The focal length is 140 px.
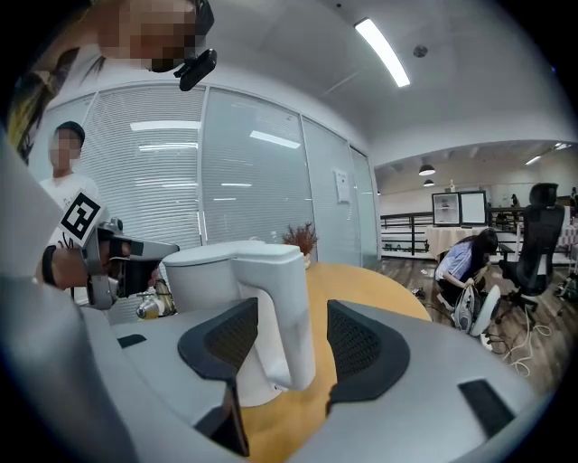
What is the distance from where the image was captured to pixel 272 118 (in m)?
1.170

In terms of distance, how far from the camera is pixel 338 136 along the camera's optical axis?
185.6cm

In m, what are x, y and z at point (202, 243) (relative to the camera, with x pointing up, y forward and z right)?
(-0.087, 0.850, -0.605)

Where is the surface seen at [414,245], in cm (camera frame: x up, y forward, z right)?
(-30.8, 230.9, 267.6)

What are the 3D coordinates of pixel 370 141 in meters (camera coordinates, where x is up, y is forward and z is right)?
(2.066, 2.540, 1.859)

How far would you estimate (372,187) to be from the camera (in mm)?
2595

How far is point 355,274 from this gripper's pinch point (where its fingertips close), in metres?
0.627

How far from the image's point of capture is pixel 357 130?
2306 mm

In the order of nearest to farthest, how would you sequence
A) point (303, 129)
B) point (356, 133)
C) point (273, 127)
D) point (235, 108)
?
1. point (235, 108)
2. point (273, 127)
3. point (303, 129)
4. point (356, 133)

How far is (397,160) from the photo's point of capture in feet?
7.192

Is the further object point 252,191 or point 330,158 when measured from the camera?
point 330,158

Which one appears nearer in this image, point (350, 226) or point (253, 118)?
point (253, 118)

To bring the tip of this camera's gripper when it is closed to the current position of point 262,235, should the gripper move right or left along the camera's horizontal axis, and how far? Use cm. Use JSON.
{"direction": "left", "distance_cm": 22.3}

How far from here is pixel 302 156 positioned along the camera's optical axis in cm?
139.2

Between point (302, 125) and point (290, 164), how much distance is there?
2.075ft

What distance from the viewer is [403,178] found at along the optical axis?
10.087 ft

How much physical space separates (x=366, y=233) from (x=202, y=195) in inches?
99.30

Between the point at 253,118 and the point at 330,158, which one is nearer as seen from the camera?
the point at 253,118

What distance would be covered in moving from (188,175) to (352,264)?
2286 mm

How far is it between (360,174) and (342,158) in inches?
24.86

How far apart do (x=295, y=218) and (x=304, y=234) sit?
0.632m

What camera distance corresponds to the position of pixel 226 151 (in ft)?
3.048

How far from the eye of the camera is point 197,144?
80.1 centimetres

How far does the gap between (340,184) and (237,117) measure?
1.503 m

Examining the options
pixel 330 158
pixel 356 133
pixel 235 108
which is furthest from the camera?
pixel 356 133

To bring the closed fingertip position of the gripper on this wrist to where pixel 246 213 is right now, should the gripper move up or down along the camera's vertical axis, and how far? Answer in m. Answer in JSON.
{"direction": "up", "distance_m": 0.188}

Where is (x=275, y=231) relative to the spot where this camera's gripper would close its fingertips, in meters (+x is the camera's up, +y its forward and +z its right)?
(0.054, 1.088, -0.118)
